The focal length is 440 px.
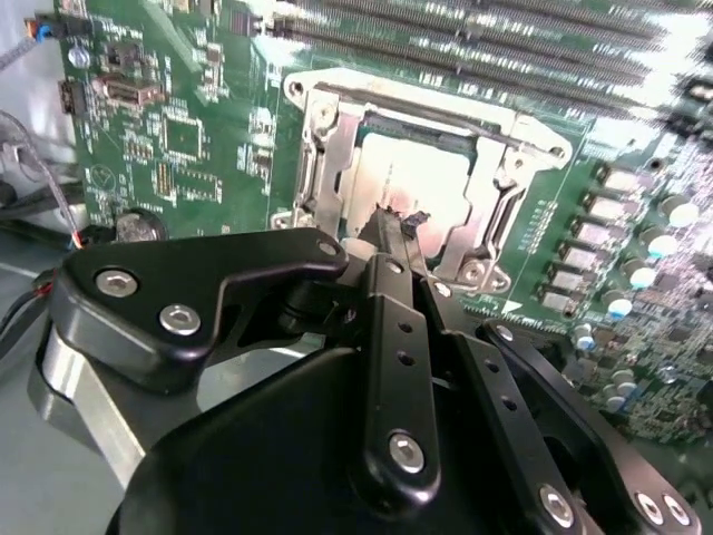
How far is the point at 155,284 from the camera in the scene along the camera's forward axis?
0.076 meters

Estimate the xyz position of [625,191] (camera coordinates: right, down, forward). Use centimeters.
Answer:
(9.3, -2.5, 15.0)

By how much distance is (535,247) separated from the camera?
0.170m

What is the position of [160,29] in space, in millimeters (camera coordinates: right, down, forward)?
(-70, -85, 158)

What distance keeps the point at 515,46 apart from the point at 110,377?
0.461 ft

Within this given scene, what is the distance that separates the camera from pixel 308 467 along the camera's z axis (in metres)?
0.062

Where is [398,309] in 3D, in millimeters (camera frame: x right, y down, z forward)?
(10, 10, 98)

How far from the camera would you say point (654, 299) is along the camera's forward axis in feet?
0.562

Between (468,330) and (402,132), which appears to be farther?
(402,132)

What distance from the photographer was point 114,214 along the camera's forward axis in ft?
0.675

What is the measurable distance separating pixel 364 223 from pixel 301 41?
6.8 cm

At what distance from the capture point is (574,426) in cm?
9.4

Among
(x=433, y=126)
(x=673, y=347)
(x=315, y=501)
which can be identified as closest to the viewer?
(x=315, y=501)

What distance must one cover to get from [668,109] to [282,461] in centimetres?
15.2

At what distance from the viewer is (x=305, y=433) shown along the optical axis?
6.7 cm

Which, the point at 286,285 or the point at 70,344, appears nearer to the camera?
the point at 70,344

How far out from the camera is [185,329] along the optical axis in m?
0.070

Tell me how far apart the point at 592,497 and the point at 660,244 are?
0.344ft

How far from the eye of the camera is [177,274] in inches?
3.17

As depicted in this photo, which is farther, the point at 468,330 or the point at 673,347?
the point at 673,347

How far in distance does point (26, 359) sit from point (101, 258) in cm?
15.3

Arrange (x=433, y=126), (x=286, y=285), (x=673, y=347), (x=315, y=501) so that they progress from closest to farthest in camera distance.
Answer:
(x=315, y=501)
(x=286, y=285)
(x=433, y=126)
(x=673, y=347)

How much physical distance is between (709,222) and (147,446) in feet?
0.599
